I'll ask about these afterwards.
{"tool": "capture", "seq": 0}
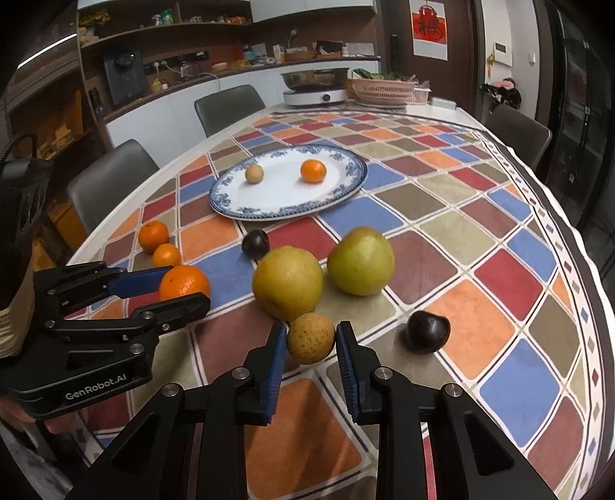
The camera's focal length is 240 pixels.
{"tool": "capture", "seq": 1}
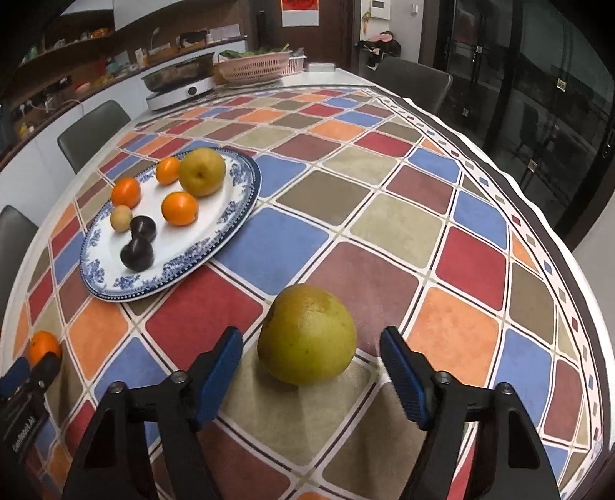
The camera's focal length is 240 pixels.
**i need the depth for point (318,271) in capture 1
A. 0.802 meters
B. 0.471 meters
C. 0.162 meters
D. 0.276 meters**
C. 0.162 meters

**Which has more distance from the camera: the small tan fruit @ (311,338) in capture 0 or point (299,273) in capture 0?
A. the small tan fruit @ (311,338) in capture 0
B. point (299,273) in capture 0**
B. point (299,273) in capture 0

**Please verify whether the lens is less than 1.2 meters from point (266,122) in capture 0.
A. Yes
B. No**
A. Yes

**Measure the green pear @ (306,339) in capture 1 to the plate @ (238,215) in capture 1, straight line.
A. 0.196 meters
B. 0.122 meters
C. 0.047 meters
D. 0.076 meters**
B. 0.122 meters

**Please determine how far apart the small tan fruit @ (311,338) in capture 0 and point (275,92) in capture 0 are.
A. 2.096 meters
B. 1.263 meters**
A. 2.096 meters

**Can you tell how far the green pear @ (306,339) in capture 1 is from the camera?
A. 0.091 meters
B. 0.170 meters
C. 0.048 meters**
A. 0.091 meters

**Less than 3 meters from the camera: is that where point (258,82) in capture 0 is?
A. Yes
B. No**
A. Yes

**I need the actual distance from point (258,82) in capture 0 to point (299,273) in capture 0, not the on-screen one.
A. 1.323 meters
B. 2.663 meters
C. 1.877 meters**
C. 1.877 meters

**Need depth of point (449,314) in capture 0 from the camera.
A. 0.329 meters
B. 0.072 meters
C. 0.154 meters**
C. 0.154 meters

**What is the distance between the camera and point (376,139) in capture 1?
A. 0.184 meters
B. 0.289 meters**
B. 0.289 meters

